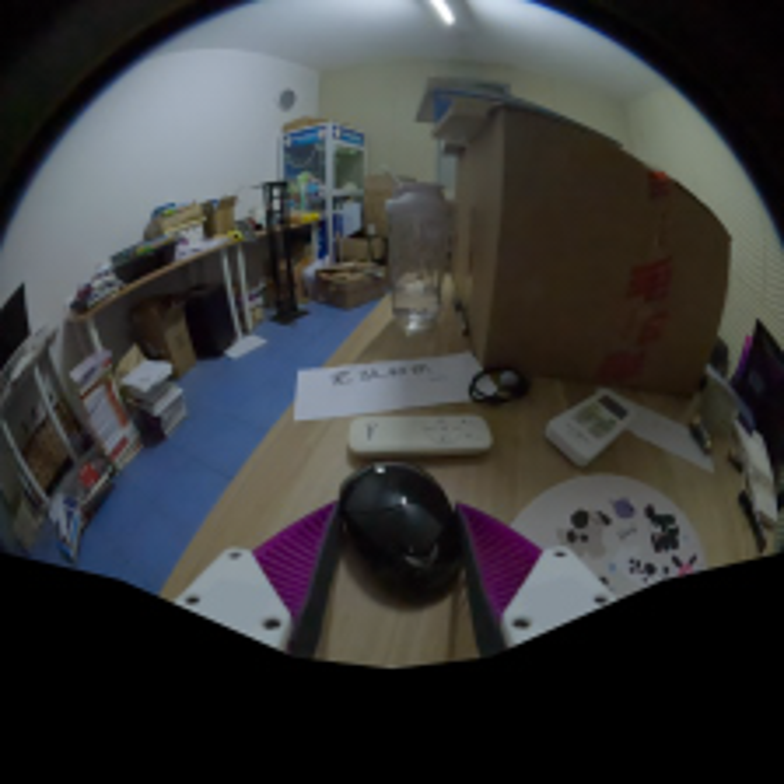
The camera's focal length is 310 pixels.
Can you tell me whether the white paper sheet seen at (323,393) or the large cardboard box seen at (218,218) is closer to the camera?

the white paper sheet

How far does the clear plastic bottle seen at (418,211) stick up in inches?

8.2 in

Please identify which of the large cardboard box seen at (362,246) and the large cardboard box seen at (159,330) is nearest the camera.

the large cardboard box seen at (159,330)

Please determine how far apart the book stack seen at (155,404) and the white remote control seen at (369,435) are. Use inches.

57.2 in

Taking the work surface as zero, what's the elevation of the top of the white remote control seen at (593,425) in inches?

0.7 in

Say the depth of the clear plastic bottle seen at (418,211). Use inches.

13.7 in

